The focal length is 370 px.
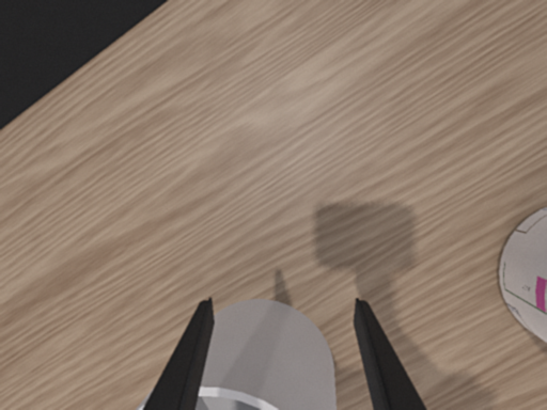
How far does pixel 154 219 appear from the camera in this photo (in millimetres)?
220

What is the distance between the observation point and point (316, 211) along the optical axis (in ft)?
0.678

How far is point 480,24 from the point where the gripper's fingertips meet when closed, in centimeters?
18.0

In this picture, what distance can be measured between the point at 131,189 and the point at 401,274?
16.1 centimetres

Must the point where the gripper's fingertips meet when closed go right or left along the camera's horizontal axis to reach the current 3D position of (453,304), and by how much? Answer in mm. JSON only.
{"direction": "right", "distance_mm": 94}

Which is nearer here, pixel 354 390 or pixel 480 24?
pixel 480 24

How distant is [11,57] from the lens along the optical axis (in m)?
0.552

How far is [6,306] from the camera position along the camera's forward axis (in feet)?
0.776

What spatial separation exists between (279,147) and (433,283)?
0.365 ft

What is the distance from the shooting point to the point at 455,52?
19.2 cm

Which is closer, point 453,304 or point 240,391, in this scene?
point 240,391

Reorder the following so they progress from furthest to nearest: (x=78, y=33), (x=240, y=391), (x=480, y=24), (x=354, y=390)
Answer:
(x=78, y=33)
(x=354, y=390)
(x=480, y=24)
(x=240, y=391)

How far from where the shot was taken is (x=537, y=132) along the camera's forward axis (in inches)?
7.46

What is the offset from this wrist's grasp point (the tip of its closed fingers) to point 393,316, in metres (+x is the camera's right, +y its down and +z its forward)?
(0.063, 0.031, 0.098)

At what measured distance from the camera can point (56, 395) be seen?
0.773 ft

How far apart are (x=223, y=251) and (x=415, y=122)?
12.6 centimetres

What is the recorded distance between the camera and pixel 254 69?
0.677 ft

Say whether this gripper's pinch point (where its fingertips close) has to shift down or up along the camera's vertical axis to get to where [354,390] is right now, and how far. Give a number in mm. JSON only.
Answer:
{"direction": "down", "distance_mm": 74}

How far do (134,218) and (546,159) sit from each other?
0.226 metres

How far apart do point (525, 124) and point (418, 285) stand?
3.90 inches

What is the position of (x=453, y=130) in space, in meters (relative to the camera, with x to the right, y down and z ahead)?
(0.094, -0.039, 0.195)

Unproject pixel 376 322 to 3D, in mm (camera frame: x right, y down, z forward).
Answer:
(26, 30, 95)

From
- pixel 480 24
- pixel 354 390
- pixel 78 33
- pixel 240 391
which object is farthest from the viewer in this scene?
pixel 78 33

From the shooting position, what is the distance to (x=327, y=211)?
20.6cm

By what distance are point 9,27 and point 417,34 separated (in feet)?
1.808

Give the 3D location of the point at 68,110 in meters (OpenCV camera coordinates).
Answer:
(-0.122, -0.056, 0.222)
